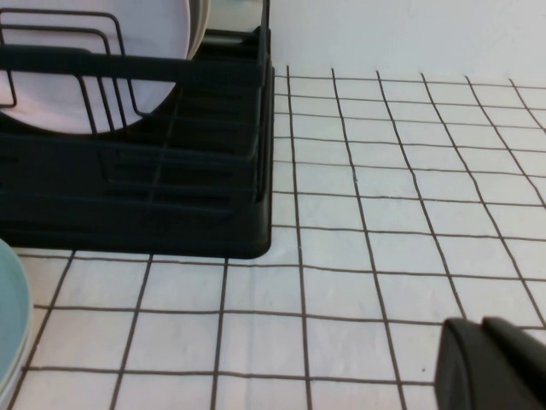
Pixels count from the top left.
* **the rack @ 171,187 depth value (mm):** 368
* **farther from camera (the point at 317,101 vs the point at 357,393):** point at 317,101
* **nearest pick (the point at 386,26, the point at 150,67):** point at 150,67
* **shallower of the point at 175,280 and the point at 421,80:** point at 175,280
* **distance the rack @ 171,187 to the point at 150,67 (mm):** 85
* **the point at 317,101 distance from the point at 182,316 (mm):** 315
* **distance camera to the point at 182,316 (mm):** 333
